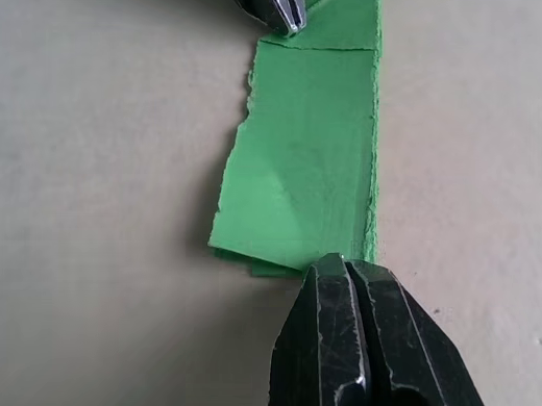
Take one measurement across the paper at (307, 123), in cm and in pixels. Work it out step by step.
Physical span ≈ 4.0 cm
Endpoints: (244, 122), (377, 125)
Apparent span = sqrt((377 - 244)^2 + (125 - 122)^2) = 133 px
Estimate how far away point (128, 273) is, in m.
0.104
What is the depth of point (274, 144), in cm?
11.9
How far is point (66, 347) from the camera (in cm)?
9.5
